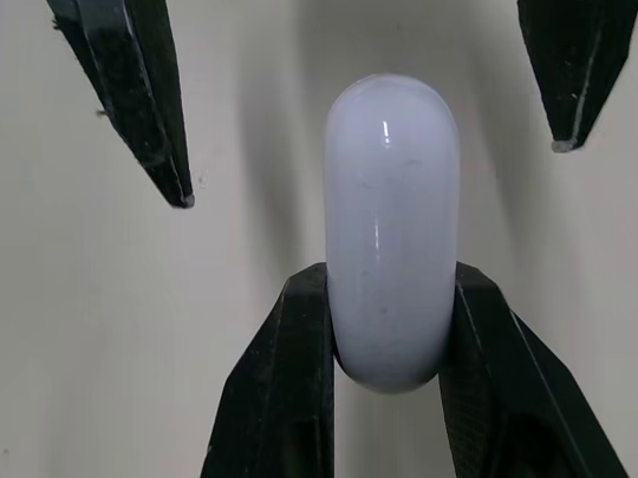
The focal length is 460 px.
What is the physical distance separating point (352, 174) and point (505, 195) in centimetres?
11.0

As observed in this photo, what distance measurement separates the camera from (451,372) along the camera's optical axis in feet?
0.244

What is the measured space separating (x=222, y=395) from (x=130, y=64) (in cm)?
5.4

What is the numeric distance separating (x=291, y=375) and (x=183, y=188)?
4.0 cm

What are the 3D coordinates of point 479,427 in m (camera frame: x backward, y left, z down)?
(-0.063, -0.022, 0.026)

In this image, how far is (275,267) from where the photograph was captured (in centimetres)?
15.6

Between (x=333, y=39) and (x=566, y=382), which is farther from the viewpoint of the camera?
(x=333, y=39)

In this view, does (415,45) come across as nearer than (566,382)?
No

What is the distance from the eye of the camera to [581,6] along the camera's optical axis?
75mm

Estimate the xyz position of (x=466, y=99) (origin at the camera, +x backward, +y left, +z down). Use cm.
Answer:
(-16.4, -5.4, -5.1)

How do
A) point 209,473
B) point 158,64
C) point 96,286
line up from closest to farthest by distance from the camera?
point 209,473
point 158,64
point 96,286

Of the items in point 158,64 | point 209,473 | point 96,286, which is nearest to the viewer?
point 209,473

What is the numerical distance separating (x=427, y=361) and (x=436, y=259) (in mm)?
17

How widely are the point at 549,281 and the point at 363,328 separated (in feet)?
0.359

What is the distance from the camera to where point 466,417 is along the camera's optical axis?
67 millimetres

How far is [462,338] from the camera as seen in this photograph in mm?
69

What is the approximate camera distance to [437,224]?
0.068 metres

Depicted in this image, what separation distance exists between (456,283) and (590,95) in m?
0.042

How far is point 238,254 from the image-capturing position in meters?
0.157

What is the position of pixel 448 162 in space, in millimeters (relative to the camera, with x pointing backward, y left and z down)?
(-69, -20, -12)

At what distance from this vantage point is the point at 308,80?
16.8 cm

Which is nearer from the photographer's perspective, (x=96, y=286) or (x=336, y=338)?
(x=336, y=338)

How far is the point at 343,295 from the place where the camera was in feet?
0.235
